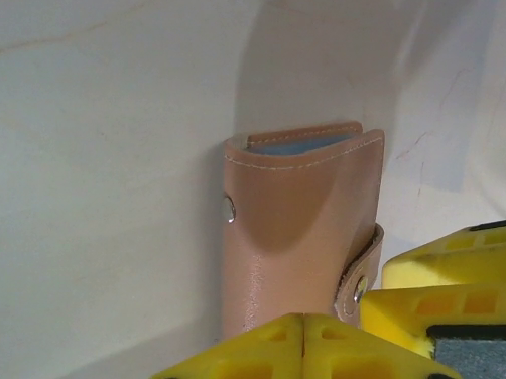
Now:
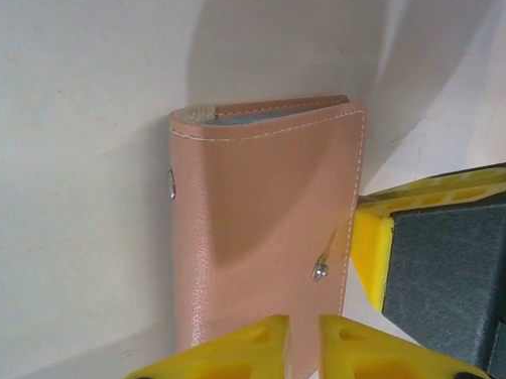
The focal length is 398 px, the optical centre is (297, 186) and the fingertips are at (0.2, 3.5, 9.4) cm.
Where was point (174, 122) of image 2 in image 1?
[229, 151]
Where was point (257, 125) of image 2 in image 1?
[302, 156]
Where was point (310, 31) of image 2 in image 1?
[324, 63]
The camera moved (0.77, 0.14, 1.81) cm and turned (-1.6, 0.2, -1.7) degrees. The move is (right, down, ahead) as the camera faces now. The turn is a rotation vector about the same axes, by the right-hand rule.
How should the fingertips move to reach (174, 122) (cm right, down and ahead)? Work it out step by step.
In image 1: (229, 151)
Lens distortion: small
Without the rotation = (229, 151) rotated by (1.6, -0.2, 1.7) degrees = (229, 138)
Disparity in x = 229 - 174 = 55 px
Pixels from centre = 229 - 297 = -68 px
Depth = (focal length · move right - pixels from centre · move ahead) / disparity = (398 · 0.77 - (-68) · 1.81) / 55 = (306.46 - (-123.08)) / 55 = 429.54 / 55 = 7.8 cm
Right of the camera = (x - centre x) · depth / focal length = (174 - 297) · 7.8 / 398 = -2.4 cm
Down from the camera = (y - centre y) · depth / focal length = (122 - 186) · 7.8 / 398 = -1.3 cm
From the fingertips = (right, down, depth) - fingertips = (-2.4, -1.3, 7.8) - (0.2, 3.5, 9.4) = (-2.6, -4.8, -1.6) cm
If I closed now, would that point be between the fingertips? no
